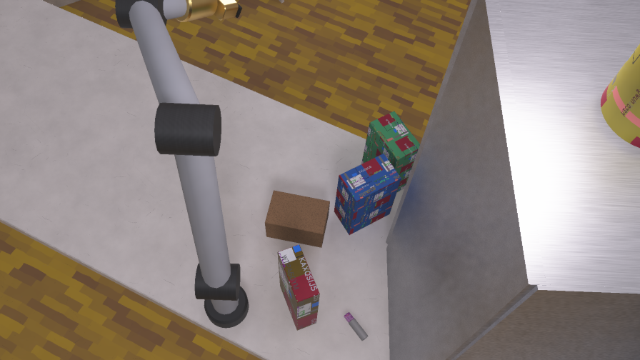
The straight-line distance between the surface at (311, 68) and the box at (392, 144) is 135 centimetres.
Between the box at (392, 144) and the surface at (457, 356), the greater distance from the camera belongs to the box at (392, 144).
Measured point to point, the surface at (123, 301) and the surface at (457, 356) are 148 centimetres apart.
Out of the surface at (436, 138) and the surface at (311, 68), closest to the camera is the surface at (436, 138).
